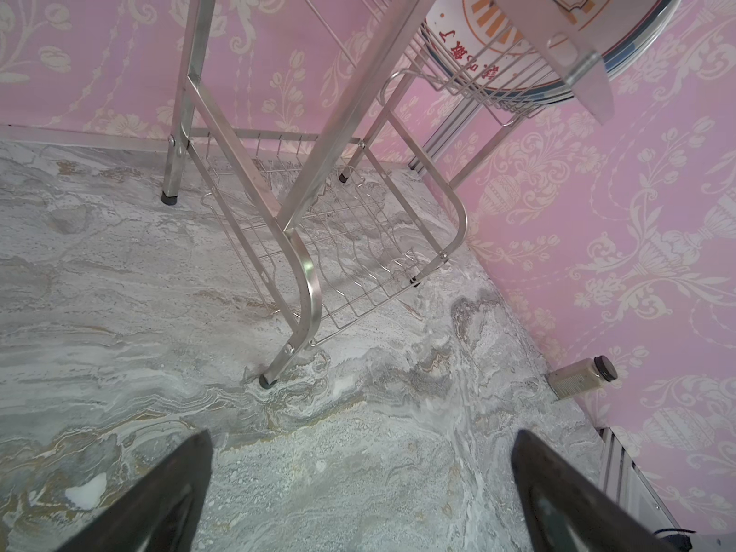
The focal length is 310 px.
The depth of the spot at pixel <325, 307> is 400 millimeters.
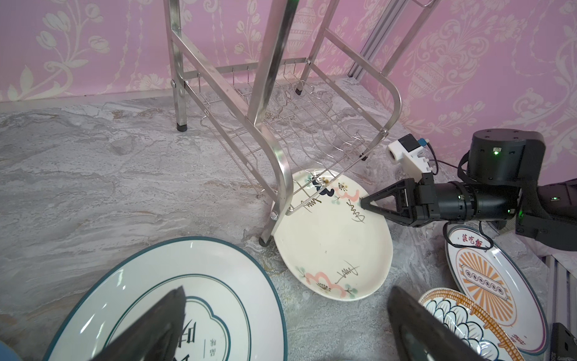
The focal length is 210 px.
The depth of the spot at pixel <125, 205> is 262 millimeters.
